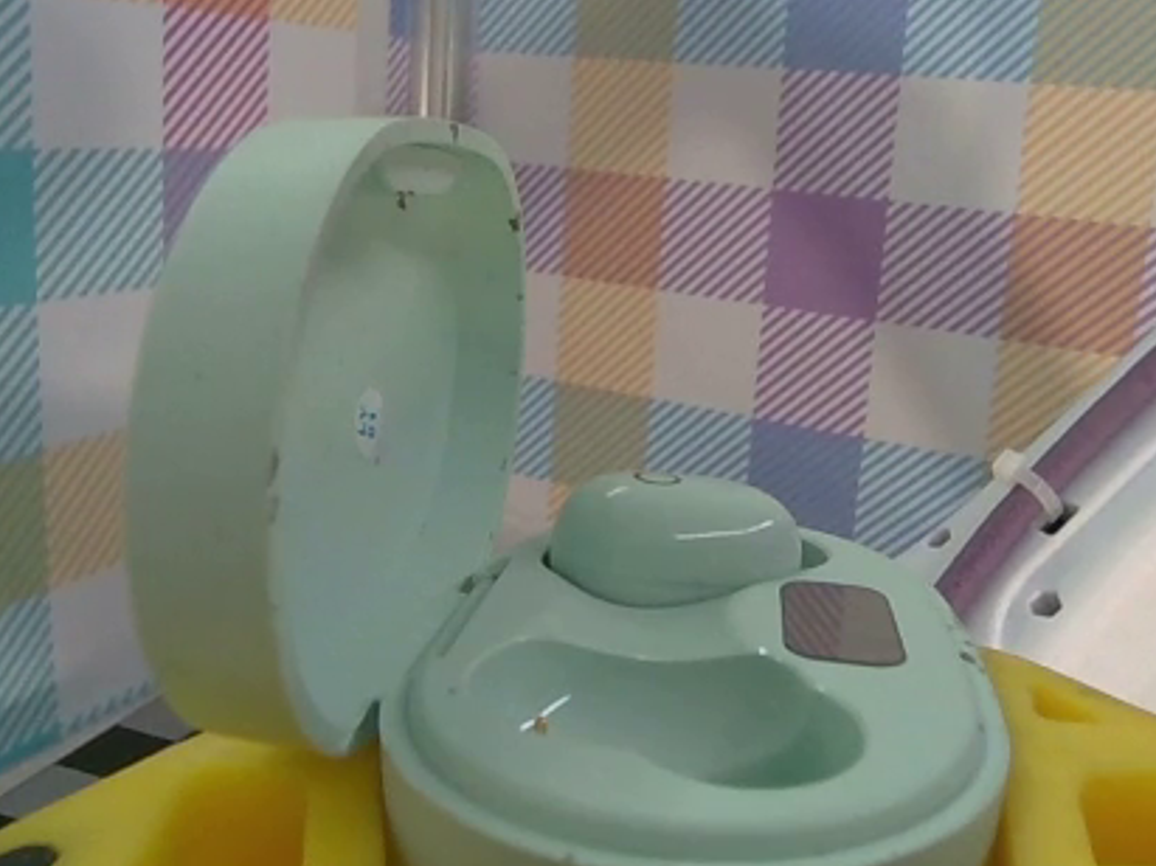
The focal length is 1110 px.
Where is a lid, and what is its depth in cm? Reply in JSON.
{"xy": [271, 600], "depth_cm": 5.7}
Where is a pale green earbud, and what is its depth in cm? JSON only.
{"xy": [639, 538], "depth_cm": 8.4}
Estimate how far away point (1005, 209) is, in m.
0.760
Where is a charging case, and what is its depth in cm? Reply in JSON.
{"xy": [690, 740], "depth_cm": 7.1}
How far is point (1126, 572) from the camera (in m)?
0.208
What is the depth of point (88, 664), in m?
0.692
